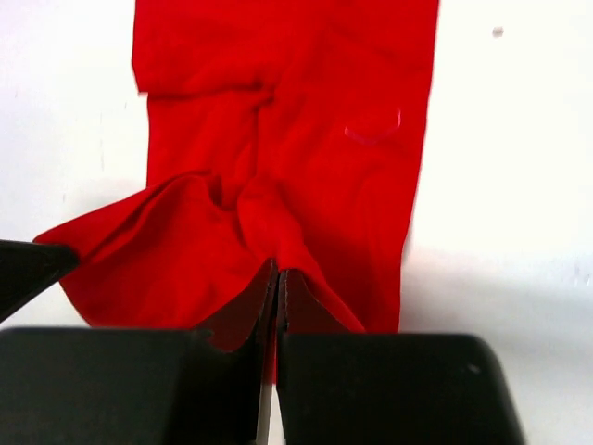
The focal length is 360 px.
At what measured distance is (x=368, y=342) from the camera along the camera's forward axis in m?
0.033

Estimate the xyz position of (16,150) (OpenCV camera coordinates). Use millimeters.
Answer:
(-316, -87, 404)

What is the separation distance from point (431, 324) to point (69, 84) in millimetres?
409

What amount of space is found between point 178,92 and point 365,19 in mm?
163

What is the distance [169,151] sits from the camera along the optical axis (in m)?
0.315

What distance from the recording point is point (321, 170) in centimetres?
26.4

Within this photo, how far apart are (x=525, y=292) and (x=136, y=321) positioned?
253 millimetres

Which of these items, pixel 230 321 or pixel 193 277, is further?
pixel 193 277

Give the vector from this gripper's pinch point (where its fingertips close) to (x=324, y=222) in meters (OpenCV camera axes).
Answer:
(0.026, -0.020, 0.112)

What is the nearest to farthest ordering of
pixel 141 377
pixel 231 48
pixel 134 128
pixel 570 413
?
pixel 141 377
pixel 570 413
pixel 231 48
pixel 134 128

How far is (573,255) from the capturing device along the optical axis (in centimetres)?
20.5

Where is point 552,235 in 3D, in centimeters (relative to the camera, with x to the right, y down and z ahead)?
(14.9, 0.5, 20.9)

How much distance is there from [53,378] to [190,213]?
0.803 feet

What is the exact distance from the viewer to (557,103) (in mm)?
209

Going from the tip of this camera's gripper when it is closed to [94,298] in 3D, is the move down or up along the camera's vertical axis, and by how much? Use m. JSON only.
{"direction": "down", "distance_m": 0.031}

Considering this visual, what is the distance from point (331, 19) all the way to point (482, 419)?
282mm

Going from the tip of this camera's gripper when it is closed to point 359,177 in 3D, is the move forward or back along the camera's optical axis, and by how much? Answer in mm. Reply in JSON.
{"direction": "forward", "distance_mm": 105}

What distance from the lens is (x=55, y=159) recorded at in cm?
37.9

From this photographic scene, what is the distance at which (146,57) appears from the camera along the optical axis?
0.321 m

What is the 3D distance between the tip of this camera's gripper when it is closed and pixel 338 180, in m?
0.126

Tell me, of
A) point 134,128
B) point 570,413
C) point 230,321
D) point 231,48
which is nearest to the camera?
point 230,321

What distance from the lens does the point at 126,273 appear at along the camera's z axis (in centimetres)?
24.7

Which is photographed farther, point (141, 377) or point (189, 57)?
point (189, 57)

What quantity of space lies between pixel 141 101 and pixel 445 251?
11.45 inches

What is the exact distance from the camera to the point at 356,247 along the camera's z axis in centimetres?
25.3

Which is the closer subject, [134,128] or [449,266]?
[449,266]

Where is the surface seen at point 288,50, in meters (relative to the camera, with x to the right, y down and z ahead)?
(-0.006, -0.132, 0.269)
